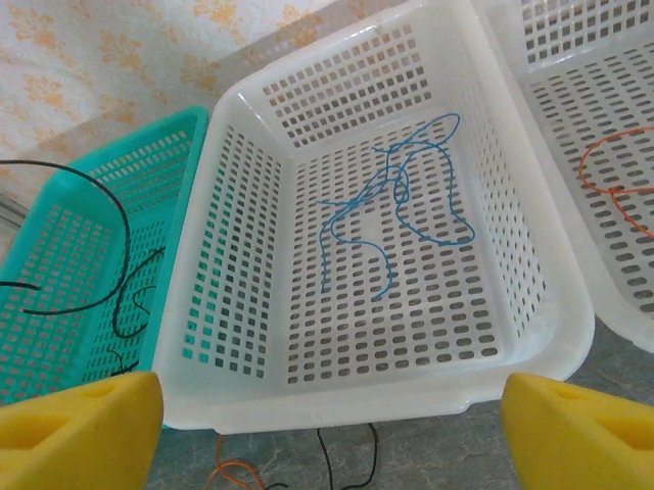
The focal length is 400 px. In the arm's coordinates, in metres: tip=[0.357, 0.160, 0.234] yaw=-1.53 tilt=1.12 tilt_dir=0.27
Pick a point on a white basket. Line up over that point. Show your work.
White basket: pixel (262, 352)
Spot straight below the gripper: (478, 472)
Gap right in the picture ≈ -0.157 m
Gap up in the picture ≈ 0.094 m
Picture right, in the arm's axes = (cos(yaw), sin(yaw)) = (cos(-1.53), sin(-1.53)) = (0.041, -0.999)
Picture up, in the arm's axes = (-sin(yaw), cos(yaw)) = (0.999, 0.041)
Move = gap right × picture right + gap up × picture up = -0.157 × (0.041, -0.999) + 0.094 × (0.999, 0.041) = (0.087, 0.161) m
Target = tip + move = (0.357, 0.160) + (0.087, 0.161) = (0.444, 0.321) m
Distance to move = √(0.087² + 0.161²) = 0.183 m
Already lined up (within 0.02 m)? 0.183 ≥ 0.02, so no
